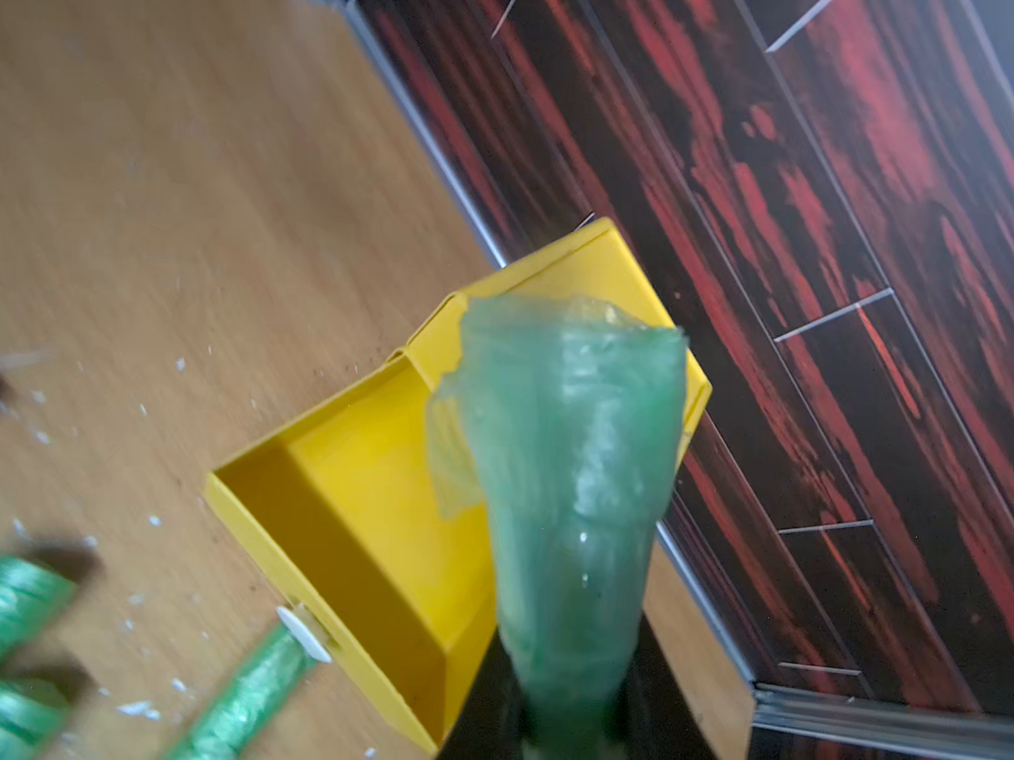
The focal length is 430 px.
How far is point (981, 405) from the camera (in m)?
0.387
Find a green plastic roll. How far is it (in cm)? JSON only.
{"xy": [269, 674], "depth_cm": 27.2}
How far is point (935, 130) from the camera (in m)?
0.334
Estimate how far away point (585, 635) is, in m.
0.066
